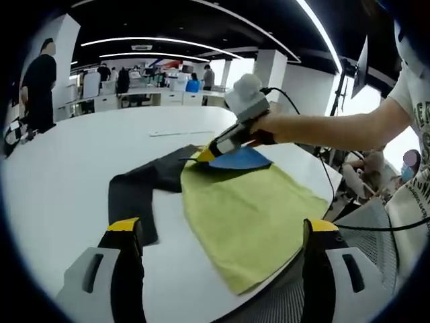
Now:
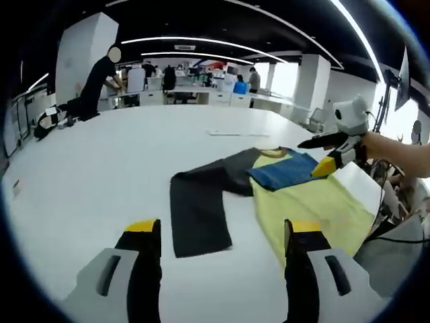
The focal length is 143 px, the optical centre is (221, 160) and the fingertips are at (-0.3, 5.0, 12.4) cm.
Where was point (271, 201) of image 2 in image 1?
[201, 196]
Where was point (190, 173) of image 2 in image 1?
[127, 174]
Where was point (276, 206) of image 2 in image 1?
[206, 201]
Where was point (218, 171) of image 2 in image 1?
[150, 171]
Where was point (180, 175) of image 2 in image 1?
[117, 177]
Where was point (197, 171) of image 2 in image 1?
[133, 172]
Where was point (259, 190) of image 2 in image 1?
[188, 185]
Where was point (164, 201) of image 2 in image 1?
[103, 204]
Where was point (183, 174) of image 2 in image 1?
[120, 176]
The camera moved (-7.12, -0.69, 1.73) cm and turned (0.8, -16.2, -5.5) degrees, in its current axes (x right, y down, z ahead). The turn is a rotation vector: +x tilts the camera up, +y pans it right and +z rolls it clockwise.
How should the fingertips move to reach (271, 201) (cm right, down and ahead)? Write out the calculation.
Match in image 1: (201, 196)
Lens distortion: too large to triangulate
Estimated depth ≈ 27.6 cm
Right of the camera ≈ 10.5 cm
Down from the camera ≈ 8.6 cm
From the fingertips = (right, down, depth) - fingertips = (10.5, 8.6, 27.6) - (-0.3, 5.0, 12.4) = (10.8, 3.6, 15.2) cm
If I closed now, would that point be between the fingertips? no
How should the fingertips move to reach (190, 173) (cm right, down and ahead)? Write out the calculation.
Match in image 1: (127, 174)
Lens distortion: too large to triangulate
Estimated depth ≈ 31.1 cm
Right of the camera ≈ -6.9 cm
Down from the camera ≈ 2.9 cm
From the fingertips = (right, down, depth) - fingertips = (-6.9, 2.9, 31.1) - (-0.3, 5.0, 12.4) = (-6.6, -2.1, 18.7) cm
If I closed now, would that point be between the fingertips? no
